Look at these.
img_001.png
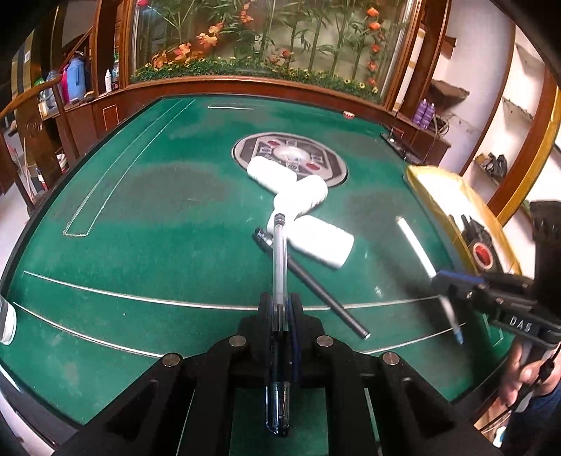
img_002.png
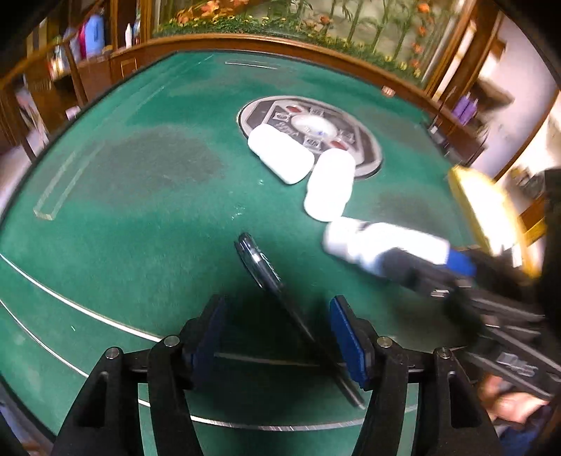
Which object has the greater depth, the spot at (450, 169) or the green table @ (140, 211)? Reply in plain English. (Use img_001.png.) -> The spot at (450, 169).
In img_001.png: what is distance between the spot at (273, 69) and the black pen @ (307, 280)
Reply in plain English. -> Straight line: 138.0 cm.
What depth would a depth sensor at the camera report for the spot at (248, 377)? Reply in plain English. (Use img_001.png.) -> About 6.7 cm.
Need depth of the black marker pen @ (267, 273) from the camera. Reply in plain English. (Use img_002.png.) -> It's 13.7 cm away.
